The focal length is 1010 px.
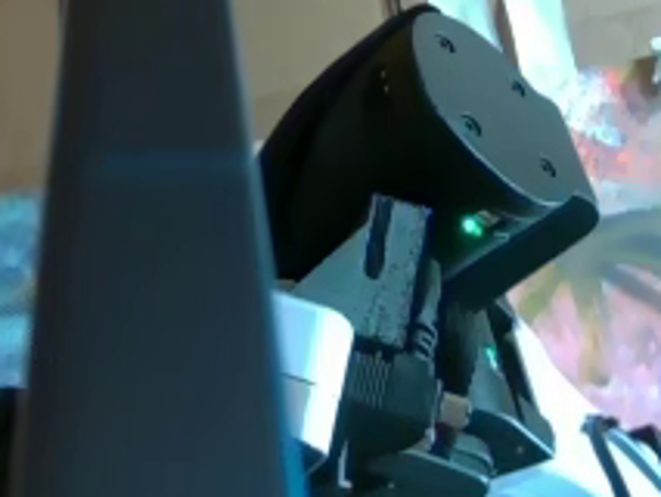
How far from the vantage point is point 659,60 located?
3.342 ft

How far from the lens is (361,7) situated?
939 mm

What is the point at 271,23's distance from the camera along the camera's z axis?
93.1cm

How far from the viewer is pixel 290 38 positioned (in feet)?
3.10

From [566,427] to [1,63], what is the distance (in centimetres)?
70.4

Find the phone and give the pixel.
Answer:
[156,259]

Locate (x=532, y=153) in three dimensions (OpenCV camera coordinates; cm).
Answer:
(4.7, -2.3, 25.3)

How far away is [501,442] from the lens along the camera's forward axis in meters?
0.33

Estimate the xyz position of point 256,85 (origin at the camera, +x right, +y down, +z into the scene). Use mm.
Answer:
(-74, -156, 967)

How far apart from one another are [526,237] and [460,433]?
0.08 meters

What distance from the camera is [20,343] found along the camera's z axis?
43.66 inches

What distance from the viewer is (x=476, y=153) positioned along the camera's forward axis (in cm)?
23.3

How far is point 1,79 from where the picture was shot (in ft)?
3.04
